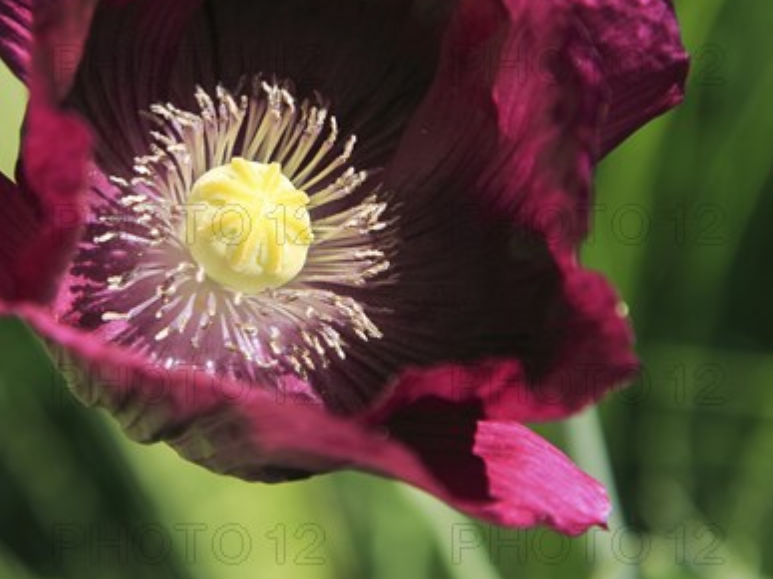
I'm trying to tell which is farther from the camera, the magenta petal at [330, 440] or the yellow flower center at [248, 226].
The yellow flower center
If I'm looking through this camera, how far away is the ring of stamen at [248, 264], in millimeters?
272 mm
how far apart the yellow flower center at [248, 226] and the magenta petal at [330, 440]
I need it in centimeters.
5.4 cm
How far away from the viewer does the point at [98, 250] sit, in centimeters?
27.5 cm
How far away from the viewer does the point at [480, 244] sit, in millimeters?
271 mm
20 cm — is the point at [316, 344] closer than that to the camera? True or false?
False
